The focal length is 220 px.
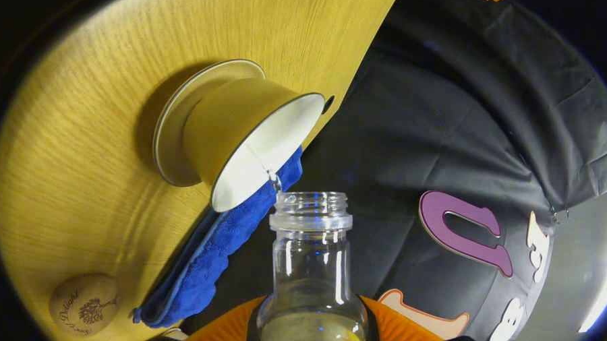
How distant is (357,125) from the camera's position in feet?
1.824

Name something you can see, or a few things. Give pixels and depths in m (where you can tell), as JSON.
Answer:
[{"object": "bottle", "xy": [312, 304], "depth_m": 0.084}, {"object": "cup", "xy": [241, 145]}]

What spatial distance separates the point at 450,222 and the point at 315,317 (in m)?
0.538

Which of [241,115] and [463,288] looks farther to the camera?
[463,288]

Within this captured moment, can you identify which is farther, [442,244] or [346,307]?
[442,244]

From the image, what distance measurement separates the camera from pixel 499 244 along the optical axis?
0.402 metres

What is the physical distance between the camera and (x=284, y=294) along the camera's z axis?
90 mm

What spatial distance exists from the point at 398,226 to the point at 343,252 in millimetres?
454

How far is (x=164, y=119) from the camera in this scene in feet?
0.308

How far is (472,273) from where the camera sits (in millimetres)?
406

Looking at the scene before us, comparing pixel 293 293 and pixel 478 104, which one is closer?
pixel 293 293

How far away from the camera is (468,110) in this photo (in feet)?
1.611

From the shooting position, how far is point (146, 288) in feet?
0.584

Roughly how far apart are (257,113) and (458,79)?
752 millimetres

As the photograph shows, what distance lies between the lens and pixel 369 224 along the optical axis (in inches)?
19.38

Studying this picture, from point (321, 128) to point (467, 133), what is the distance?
42.1 cm

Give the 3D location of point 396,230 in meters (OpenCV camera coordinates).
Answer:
(0.230, 0.162, 0.476)

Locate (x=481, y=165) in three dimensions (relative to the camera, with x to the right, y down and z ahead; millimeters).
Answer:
(502, -41, 465)
